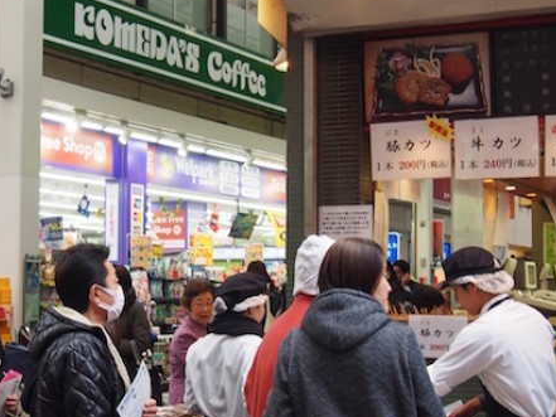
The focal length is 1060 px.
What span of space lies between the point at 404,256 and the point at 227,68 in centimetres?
933

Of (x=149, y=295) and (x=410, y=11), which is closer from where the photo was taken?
(x=410, y=11)

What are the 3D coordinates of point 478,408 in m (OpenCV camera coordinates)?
(1.04, 1.05, 5.63)

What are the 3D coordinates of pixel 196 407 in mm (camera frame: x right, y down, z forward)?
(-453, 1099, 5829)

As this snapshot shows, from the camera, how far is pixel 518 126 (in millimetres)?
6764

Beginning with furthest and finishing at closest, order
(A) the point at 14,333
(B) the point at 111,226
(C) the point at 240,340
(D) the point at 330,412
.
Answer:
(B) the point at 111,226
(A) the point at 14,333
(C) the point at 240,340
(D) the point at 330,412

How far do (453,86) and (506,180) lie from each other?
980 mm

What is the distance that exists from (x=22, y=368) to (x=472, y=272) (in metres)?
2.21

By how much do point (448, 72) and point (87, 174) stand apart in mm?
8438

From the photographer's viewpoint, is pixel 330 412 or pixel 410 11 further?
pixel 410 11

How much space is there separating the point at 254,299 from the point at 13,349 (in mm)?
1426

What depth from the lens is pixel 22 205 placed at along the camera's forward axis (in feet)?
40.6

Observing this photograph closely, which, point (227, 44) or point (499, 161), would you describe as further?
point (227, 44)

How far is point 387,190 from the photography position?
7362 millimetres

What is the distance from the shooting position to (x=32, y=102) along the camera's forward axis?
12.6m

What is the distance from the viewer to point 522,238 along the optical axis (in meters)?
8.62

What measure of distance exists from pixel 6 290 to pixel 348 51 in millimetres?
6197

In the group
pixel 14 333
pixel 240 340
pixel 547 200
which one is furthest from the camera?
pixel 14 333

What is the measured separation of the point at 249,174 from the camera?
61.9 ft

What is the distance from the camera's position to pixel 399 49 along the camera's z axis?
7058mm

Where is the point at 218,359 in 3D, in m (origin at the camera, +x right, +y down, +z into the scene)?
(-0.31, 0.80, 5.57)

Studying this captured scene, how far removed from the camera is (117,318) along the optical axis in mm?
8949

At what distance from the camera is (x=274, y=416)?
3673mm
